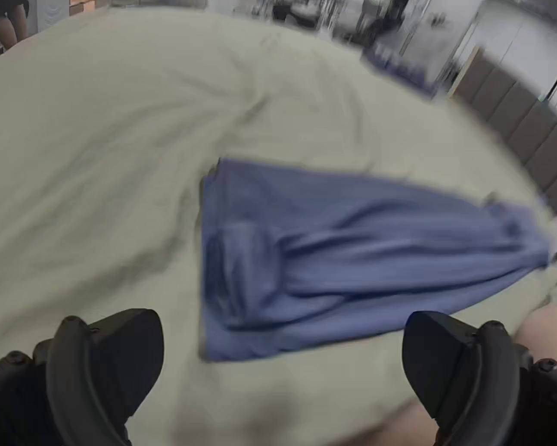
Q: Tell me how far into the scene the point at (298, 269) sits, measured from the camera.
[A] 29.0 cm
[B] 19.0 cm
A: [B]
Q: Does the point at (479, 135) appear deeper in the image than the point at (427, 111)?
[A] No
[B] Yes
A: [B]
Q: Work out how far the point at (172, 59) is from the camera's viewpoint.
[A] 20.6 cm
[B] 7.2 cm
[C] 34.7 cm
[D] 12.2 cm
A: [C]
